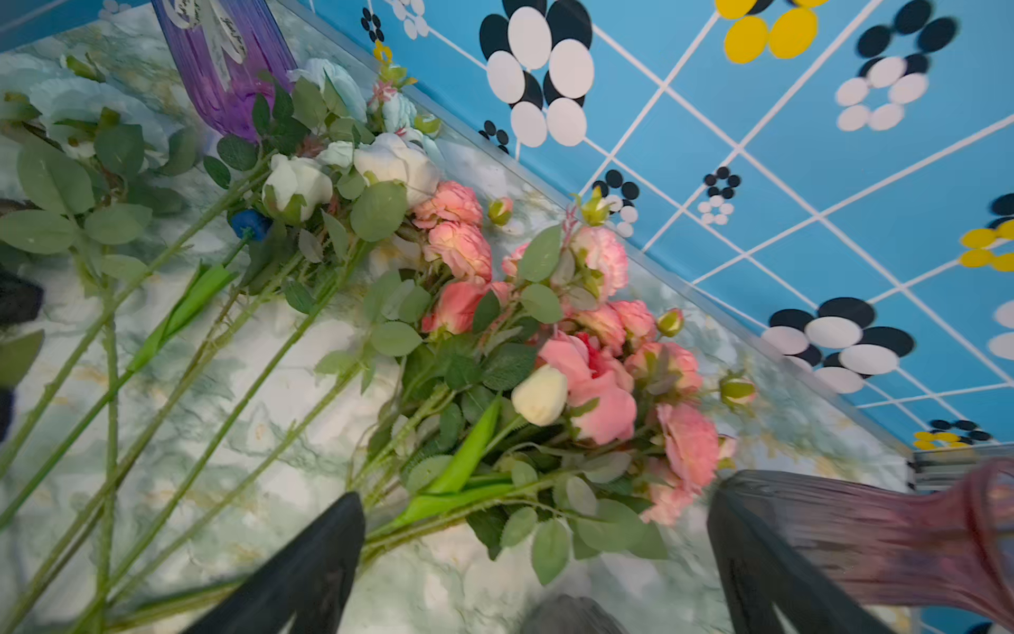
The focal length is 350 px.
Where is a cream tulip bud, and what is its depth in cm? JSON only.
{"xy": [540, 394], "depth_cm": 27.2}
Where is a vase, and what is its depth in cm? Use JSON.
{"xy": [223, 36], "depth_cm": 28.7}
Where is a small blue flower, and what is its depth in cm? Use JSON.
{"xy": [248, 221], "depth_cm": 33.3}
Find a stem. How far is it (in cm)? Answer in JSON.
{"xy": [258, 175], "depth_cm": 35.0}
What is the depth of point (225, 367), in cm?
30.0
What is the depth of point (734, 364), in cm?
47.7
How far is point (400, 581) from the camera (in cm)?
27.9
